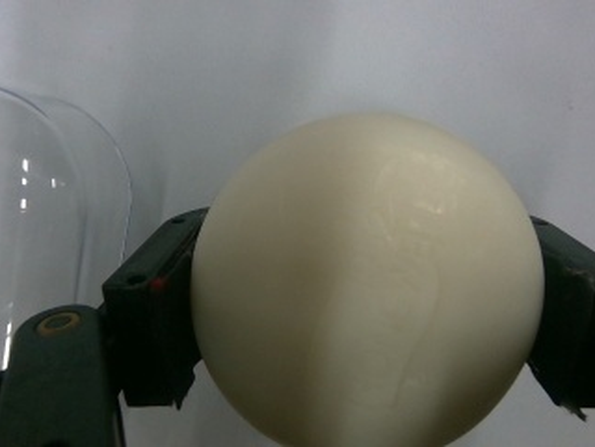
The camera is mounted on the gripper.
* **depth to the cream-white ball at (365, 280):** 64 mm
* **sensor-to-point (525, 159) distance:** 99 mm
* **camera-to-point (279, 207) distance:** 67 mm
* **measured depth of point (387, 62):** 97 mm
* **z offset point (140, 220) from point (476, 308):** 42 mm
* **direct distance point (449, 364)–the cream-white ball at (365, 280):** 20 mm
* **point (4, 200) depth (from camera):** 108 mm
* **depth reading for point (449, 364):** 65 mm
